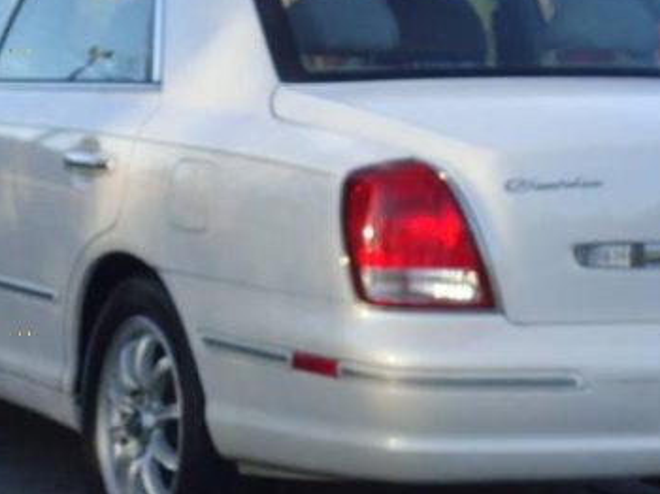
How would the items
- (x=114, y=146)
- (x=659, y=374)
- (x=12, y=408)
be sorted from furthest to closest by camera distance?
(x=12, y=408)
(x=114, y=146)
(x=659, y=374)

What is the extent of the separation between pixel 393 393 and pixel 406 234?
1.08ft

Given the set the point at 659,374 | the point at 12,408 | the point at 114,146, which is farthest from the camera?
the point at 12,408

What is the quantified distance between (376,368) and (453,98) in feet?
2.48

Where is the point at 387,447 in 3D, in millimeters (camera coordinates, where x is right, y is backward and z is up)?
(116, -4914, -406)

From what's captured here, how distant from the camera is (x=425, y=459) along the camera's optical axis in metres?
4.89

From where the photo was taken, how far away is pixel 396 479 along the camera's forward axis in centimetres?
495

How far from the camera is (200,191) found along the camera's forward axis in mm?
5461

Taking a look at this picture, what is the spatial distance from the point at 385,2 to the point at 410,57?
0.21m

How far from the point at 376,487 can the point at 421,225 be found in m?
1.98

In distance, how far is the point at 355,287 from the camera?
4.97 m

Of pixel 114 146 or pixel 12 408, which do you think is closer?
pixel 114 146

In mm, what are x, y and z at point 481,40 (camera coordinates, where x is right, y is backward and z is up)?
(366, -5858, 498)

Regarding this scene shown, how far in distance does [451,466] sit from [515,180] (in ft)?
1.97

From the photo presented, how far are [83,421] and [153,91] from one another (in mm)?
827

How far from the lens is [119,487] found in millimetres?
5855

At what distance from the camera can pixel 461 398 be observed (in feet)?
16.0

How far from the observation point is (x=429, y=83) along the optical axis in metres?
5.53

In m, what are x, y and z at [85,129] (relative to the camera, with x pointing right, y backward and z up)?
(-0.60, -6.02, 0.29)

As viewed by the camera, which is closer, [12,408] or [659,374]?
[659,374]

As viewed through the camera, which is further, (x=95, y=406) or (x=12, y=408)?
(x=12, y=408)

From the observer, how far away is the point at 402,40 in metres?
5.77

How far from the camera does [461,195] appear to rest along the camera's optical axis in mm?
4971
